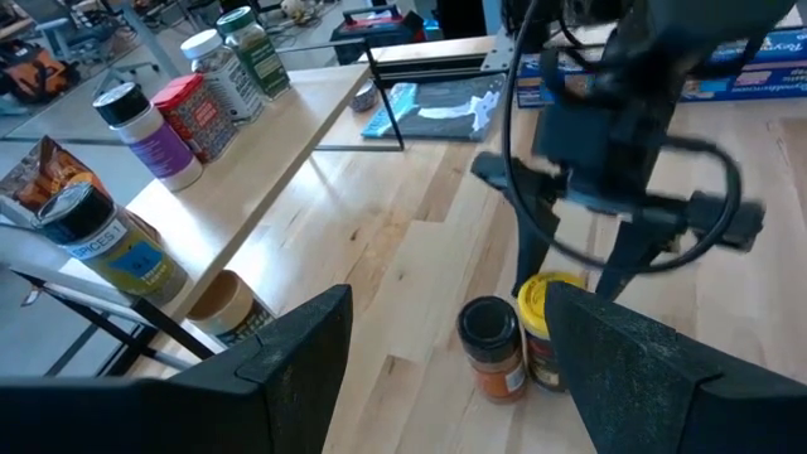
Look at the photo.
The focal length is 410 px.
Would the black lid at (x=488, y=332) remain out ahead of the end effector after it moves 12 cm forward?
Answer:
yes
How far ahead of your fingertips is the dark lid at (x=121, y=102), counting only the way the gripper faces in centimetres?
Answer:
31 cm
To aim at the black lid at (x=488, y=332), where should the TCP go, across and up or down in centimetres?
Answer:
right: 5 cm, down: 11 cm
The dark lid at (x=121, y=102) — left of the gripper or not?
Answer:
yes
Looking through the gripper camera, what's the vertical distance between the gripper's aim line and the dark lid at (x=121, y=102) in centimetres?
Answer:
up: 4 cm
